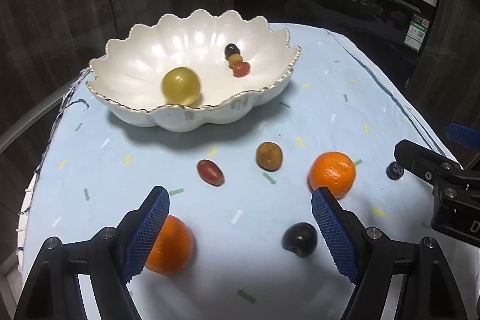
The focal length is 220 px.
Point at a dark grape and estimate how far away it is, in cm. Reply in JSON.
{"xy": [299, 239], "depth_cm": 14.6}
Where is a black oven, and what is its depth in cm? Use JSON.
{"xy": [342, 7], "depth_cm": 44.0}
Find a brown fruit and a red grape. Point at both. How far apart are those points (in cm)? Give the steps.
Brown fruit: pixel (269, 155), depth ≈ 20.4 cm
Red grape: pixel (210, 171), depth ≈ 19.8 cm
Difference in the image plane ≈ 5.7 cm
Depth difference = 20.4 − 19.8 = 0.6 cm
Distance = √(difference in the image plane² + depth difference²) = √(5.7² + 0.6²) = 5.7 cm
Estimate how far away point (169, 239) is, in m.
0.131
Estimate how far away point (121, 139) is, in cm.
23.6
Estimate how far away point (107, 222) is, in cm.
16.6
